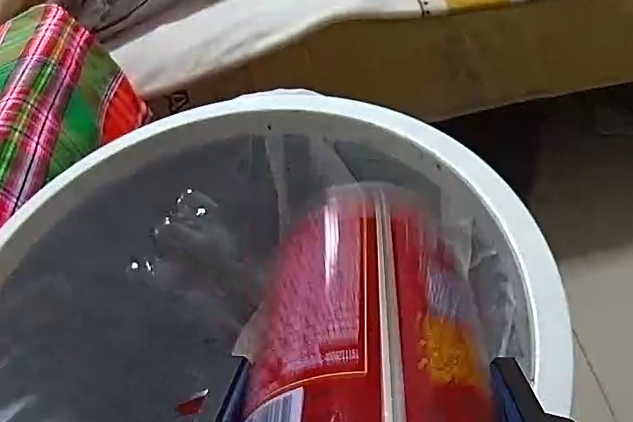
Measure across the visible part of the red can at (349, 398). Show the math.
True size ≈ 4.9 cm
Edges: (241, 412), (489, 382)
Size in the image = √((489 - 241)² + (412 - 382)²) = 250 px
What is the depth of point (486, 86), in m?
0.642
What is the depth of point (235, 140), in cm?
24.2
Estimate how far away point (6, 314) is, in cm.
20.2
